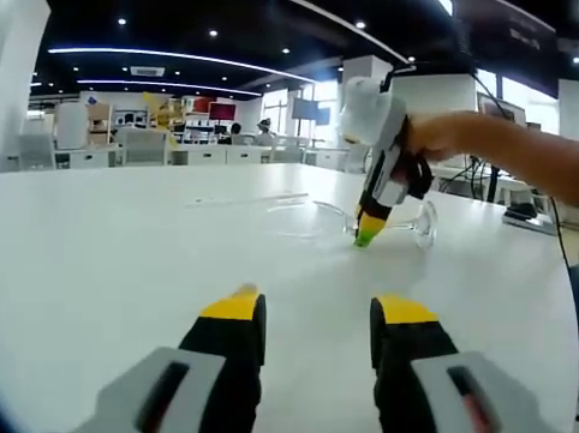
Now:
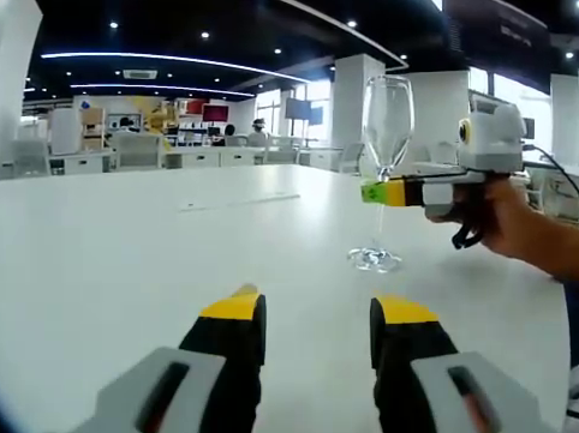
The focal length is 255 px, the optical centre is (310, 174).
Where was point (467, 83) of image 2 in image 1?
[476, 86]
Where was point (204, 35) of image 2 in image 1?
[212, 33]
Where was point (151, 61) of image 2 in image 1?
[159, 58]
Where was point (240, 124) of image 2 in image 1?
[247, 123]
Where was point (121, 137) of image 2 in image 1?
[128, 133]
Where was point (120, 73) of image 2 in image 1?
[128, 70]
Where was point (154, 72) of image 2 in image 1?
[161, 69]
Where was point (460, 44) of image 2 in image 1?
[469, 47]
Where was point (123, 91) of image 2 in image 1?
[130, 88]
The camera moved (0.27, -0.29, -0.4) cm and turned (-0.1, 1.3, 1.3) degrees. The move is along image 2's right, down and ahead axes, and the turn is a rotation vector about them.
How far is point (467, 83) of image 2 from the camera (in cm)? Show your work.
In image 1: (476, 86)
Lens distortion: too large to triangulate
Depth ≈ 346.0 cm
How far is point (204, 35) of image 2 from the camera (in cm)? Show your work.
In image 1: (212, 33)
Lens distortion: too large to triangulate
Depth ≈ 346.6 cm
